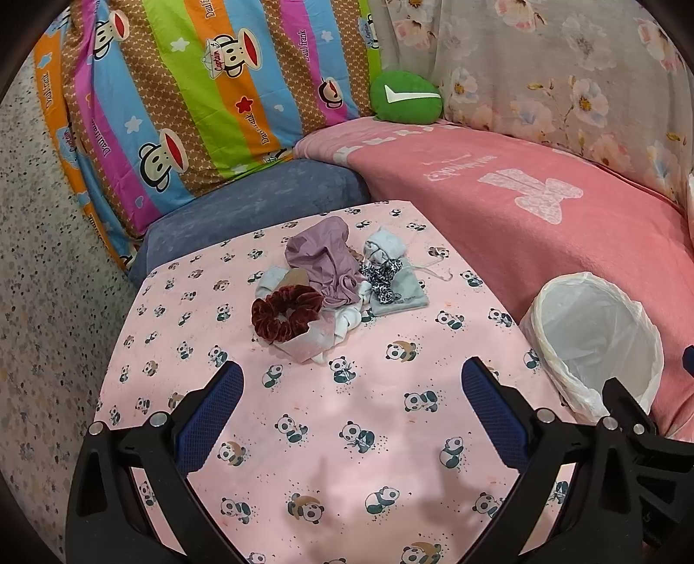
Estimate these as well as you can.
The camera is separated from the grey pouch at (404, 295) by 36cm.
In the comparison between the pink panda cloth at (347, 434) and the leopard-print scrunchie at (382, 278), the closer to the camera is the pink panda cloth.
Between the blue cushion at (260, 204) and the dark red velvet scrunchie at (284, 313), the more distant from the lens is the blue cushion.
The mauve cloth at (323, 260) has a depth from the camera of 35cm.
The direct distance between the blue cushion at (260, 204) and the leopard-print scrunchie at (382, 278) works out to 52cm.
